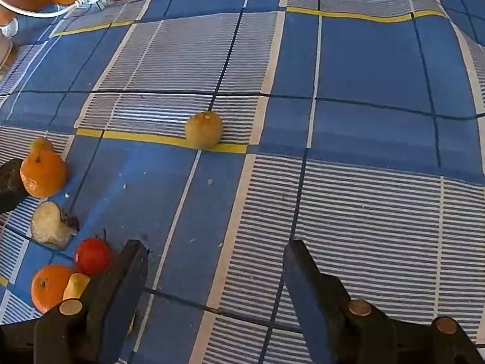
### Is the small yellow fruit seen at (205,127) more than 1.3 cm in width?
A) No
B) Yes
B

